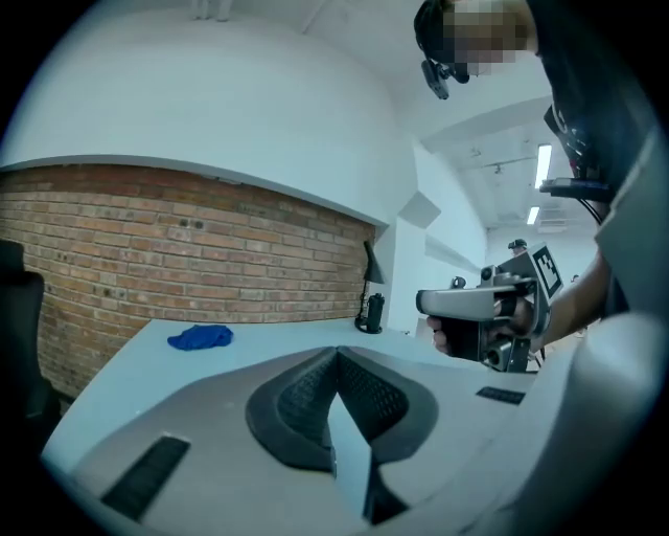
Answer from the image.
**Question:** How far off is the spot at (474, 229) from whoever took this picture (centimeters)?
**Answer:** about 259.9 centimeters

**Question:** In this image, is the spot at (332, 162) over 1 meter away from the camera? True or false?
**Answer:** false

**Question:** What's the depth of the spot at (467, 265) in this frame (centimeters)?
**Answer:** about 261.9 centimeters

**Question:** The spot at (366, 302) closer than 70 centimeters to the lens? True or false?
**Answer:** false

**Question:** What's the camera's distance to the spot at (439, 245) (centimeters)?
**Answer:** about 164.2 centimeters

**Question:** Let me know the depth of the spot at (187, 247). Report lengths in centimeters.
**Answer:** about 53.1 centimeters

